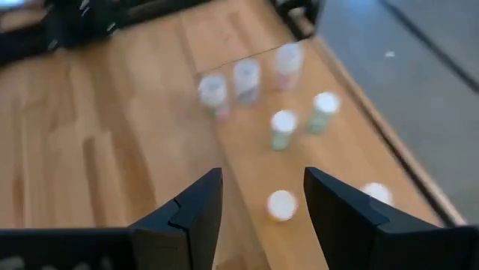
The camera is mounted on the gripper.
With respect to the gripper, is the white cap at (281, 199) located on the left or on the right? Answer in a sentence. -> To grasp the white cap at (281, 199), the jaws have to slide right.
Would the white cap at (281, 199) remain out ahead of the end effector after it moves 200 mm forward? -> No
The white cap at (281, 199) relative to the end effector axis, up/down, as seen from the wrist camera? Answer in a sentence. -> The gripper's vertical error to the white cap at (281, 199), expressed in its own frame, is 83 mm down.
